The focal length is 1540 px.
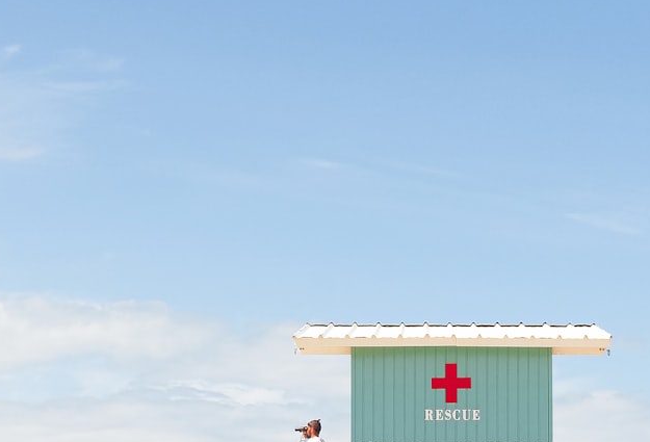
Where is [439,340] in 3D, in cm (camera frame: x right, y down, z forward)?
(218, 228, 2937)

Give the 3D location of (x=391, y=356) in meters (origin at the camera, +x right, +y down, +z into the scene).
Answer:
(1.28, 2.60, 29.62)

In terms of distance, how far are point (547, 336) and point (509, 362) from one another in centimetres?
91

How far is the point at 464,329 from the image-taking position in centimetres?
2985

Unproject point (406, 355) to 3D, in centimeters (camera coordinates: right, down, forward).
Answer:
(156, 258, 2963)

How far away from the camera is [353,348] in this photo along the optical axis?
2961 cm

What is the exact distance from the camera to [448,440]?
29213 millimetres

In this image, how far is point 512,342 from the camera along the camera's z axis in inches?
1156

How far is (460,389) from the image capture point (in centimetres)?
2947

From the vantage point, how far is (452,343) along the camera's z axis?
1158 inches

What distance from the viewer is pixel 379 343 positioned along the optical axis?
1154 inches

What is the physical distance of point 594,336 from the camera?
29.4 m

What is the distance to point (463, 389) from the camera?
29.5 meters
